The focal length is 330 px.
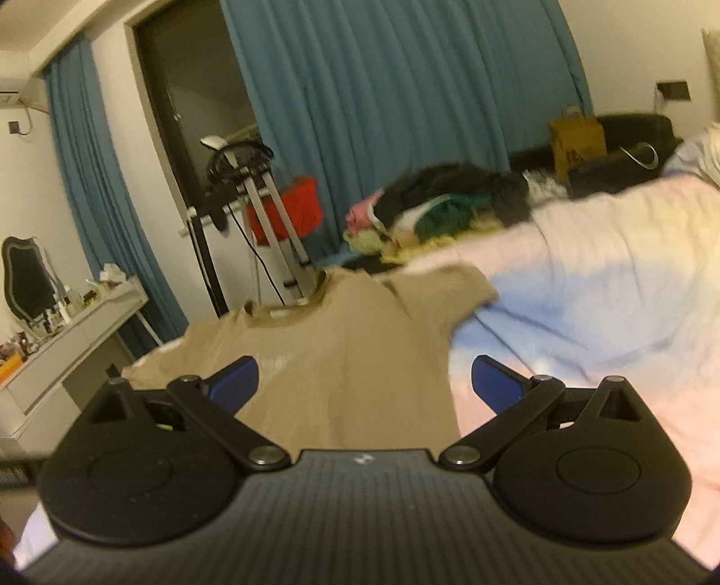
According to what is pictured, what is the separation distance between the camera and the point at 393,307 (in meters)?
0.464

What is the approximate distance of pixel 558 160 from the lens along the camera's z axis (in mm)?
1275

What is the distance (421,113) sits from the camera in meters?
1.370

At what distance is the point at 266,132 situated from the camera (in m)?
1.330

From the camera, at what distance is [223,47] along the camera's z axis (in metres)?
1.370

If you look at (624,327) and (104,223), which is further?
(104,223)

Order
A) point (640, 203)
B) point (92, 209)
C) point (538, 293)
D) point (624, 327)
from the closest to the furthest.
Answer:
point (624, 327), point (538, 293), point (640, 203), point (92, 209)

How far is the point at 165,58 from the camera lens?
1354 millimetres

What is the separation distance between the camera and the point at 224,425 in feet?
0.216

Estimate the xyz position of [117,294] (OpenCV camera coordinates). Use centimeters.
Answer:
(-124.0, 7.3, 133.6)

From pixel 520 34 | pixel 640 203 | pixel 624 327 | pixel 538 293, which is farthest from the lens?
pixel 520 34

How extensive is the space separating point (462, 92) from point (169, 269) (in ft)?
5.875

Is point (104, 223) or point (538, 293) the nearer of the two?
point (538, 293)

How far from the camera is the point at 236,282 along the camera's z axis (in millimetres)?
1692

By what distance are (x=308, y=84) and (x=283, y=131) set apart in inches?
9.96

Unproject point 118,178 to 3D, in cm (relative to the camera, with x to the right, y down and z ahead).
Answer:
(-136.4, -55.8, 140.9)

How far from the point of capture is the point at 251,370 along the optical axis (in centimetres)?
11.8

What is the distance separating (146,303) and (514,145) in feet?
6.988

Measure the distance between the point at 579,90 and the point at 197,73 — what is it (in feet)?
6.800

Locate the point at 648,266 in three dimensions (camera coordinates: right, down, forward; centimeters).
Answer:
(38.8, -1.9, 33.8)

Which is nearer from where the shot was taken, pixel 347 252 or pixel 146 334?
pixel 347 252

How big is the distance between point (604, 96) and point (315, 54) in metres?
1.449

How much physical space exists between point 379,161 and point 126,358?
5.933 feet
